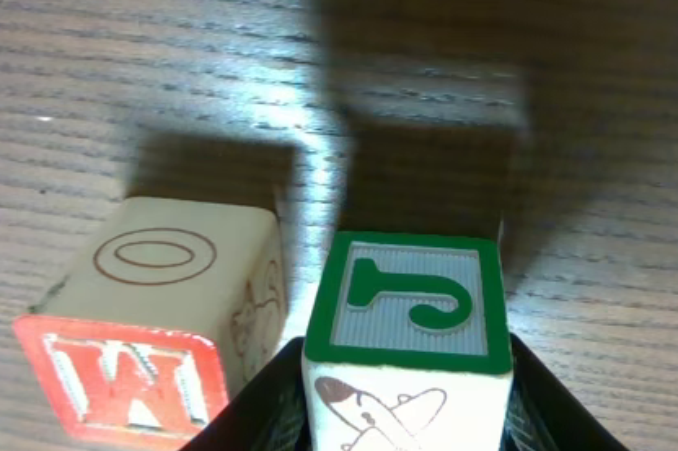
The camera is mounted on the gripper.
does the wooden block @ (413,302) fall within 0.047 m of gripper tips Answer: Yes
